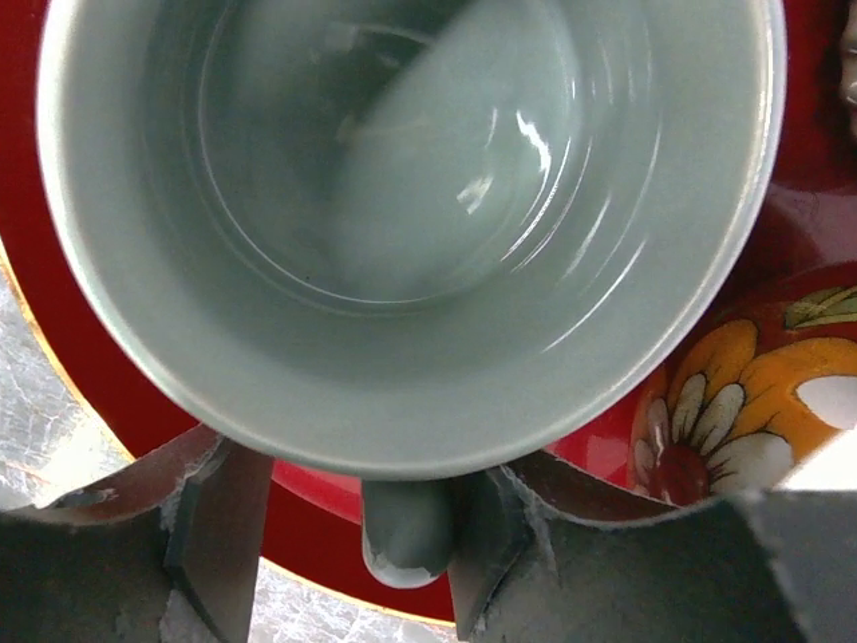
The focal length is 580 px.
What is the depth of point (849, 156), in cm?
15.2
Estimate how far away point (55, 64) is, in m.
0.070
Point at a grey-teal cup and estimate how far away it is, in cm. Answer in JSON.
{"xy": [405, 200], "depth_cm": 12.4}
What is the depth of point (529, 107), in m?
0.114
